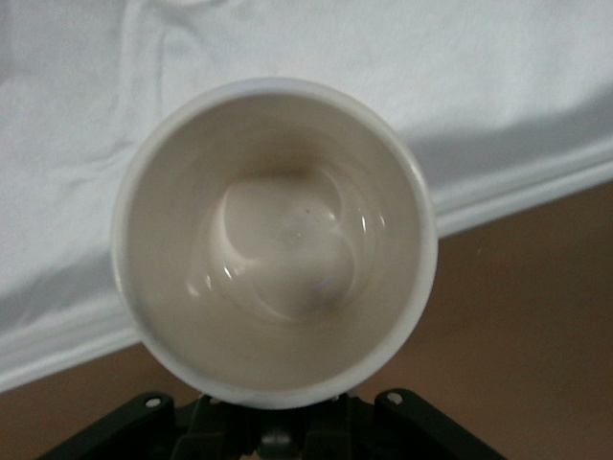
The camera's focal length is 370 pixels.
Estimate the distance from the camera to the mug @ column 273, row 239. Answer in cm. Just the number.
15.6
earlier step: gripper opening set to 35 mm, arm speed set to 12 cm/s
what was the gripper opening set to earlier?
35 mm
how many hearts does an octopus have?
an octopus has three hearts.
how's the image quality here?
a bit dim, soft and grainy
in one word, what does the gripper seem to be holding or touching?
cup
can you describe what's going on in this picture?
a round, glossy white cup is seen from above, right by the black gripper fingers at the bottom of the view. behind it there's a wrinkled white cloth, with a plain brown surface showing past the cloth's edge.
